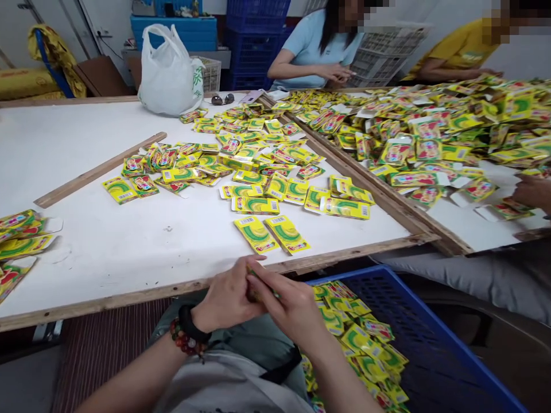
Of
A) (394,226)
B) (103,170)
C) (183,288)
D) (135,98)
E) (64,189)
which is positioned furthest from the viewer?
(135,98)

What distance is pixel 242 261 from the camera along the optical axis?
266mm

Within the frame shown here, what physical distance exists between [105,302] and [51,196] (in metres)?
0.38

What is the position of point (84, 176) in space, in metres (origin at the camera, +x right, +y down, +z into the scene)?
(-0.519, -0.115, 0.357)

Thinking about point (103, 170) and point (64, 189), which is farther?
point (103, 170)

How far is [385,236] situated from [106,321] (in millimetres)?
1140

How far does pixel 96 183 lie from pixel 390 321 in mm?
1193

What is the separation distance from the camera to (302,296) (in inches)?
8.83

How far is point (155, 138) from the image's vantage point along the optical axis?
0.56 meters

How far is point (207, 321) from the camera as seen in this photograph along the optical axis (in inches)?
9.03

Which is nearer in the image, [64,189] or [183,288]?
[183,288]

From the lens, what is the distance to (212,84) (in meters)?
1.68

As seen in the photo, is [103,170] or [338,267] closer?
[103,170]

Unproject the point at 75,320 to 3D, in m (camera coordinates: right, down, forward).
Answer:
(-0.849, 0.683, 0.545)

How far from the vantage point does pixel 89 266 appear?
0.855 ft

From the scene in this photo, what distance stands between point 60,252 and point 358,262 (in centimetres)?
114.0

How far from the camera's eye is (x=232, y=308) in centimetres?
24.2

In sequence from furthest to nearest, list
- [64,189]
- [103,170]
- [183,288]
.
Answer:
[103,170]
[64,189]
[183,288]

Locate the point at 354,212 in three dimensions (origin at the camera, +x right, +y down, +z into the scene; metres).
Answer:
(0.187, 0.022, 0.560)

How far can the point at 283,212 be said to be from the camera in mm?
499

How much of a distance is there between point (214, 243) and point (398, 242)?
410 mm

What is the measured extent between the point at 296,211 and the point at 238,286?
1.029 feet

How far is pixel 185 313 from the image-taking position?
9.39 inches
